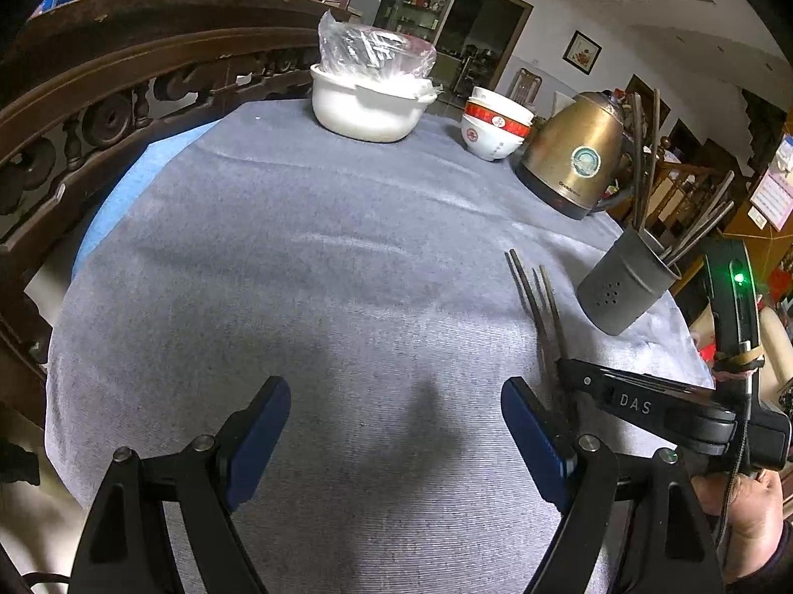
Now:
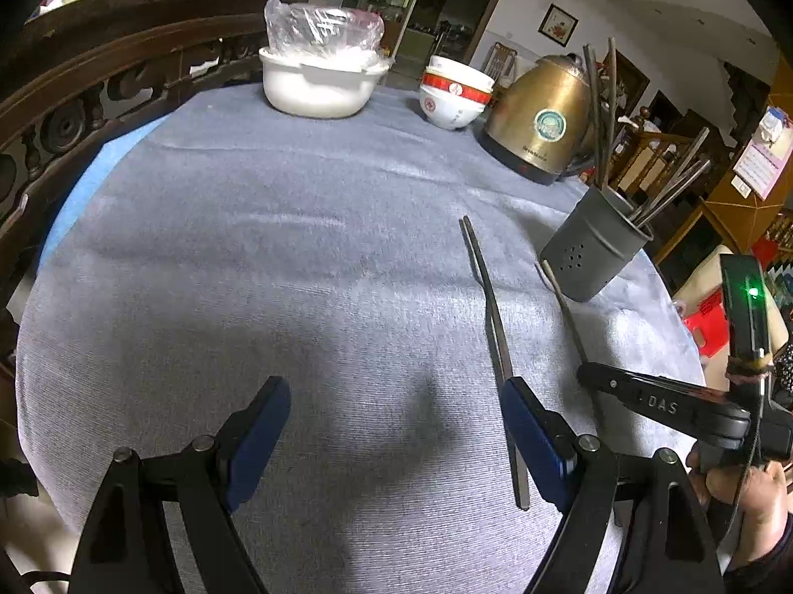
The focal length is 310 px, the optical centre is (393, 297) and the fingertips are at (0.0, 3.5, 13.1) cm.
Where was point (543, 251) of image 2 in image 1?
[580, 286]
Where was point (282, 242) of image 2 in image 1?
[349, 265]
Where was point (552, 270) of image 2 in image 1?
[588, 305]
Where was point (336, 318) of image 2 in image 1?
[408, 344]
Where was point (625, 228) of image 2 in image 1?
[656, 267]
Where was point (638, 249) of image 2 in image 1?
[667, 286]
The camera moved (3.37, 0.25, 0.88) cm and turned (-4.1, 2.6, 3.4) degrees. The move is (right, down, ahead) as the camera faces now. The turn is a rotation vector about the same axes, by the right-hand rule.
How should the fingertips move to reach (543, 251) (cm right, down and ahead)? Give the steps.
In image 1: (580, 286)
Lens distortion: too large to triangulate
Depth ≈ 28.0 cm
Right of the camera ≈ 15.0 cm
Down from the camera ≈ -4.6 cm
Offset = (right, down, depth) − fingertips = (15.0, -4.6, 28.0) − (0.0, 3.5, 13.1) = (15.0, -8.1, 14.9) cm
Between the fingers? no
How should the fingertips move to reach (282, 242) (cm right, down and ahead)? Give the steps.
In image 1: (349, 265)
Lens distortion: too large to triangulate
Depth ≈ 19.7 cm
Right of the camera ≈ -7.4 cm
Down from the camera ≈ -3.7 cm
Offset = (right, down, depth) − fingertips = (-7.4, -3.7, 19.7) − (0.0, 3.5, 13.1) = (-7.4, -7.2, 6.6) cm
Between the fingers? no
